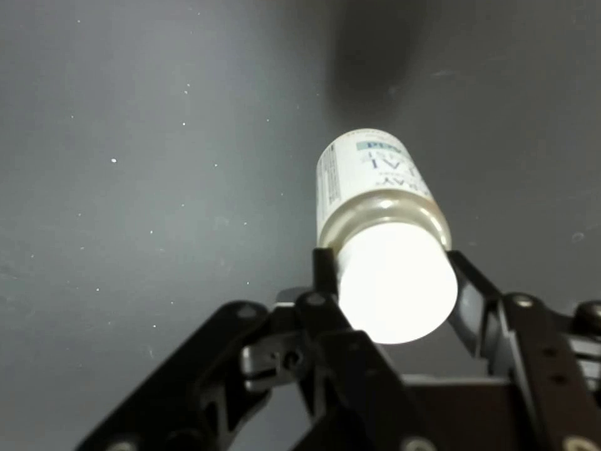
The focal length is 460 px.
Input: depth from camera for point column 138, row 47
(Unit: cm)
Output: 28.0 centimeters
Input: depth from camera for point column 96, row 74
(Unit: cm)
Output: 28.7 centimeters
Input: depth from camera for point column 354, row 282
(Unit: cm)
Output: 15.1 centimeters
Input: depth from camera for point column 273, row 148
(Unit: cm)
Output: 32.2 centimeters
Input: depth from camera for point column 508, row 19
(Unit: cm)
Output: 29.0 centimeters
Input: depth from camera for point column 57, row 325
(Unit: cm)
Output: 38.7 centimeters
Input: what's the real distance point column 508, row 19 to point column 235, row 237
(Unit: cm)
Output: 24.0 centimeters
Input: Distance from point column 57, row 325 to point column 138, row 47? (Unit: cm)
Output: 24.3 centimeters
